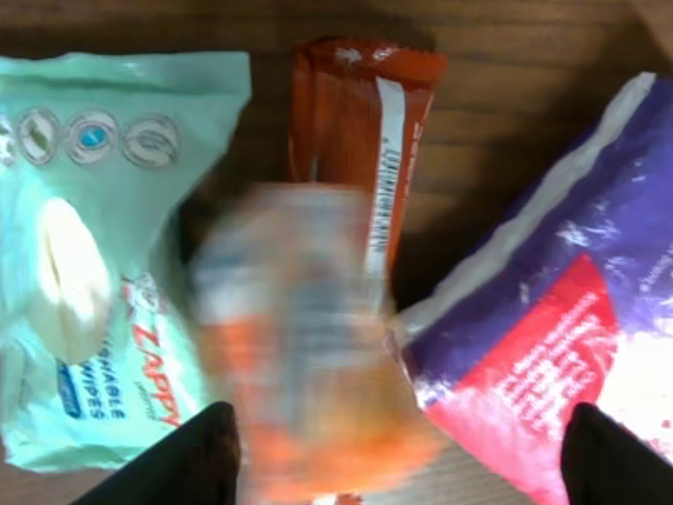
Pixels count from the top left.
Operator: Which horizontal and vertical shift centers the end effector on the pale green packet at pixel (97, 132)? Report lengths in cm.
Robot: left by 7.3, up by 3.8
Operator: Exercise: find the lateral displacement from the fingertips to the orange packet at pixel (363, 80). Report lengths in cm.
Robot: left by 1.0
Operator: At what distance from the camera does the orange packet at pixel (363, 80) appear? Report lengths in cm. Just the number.
Robot: 15.7
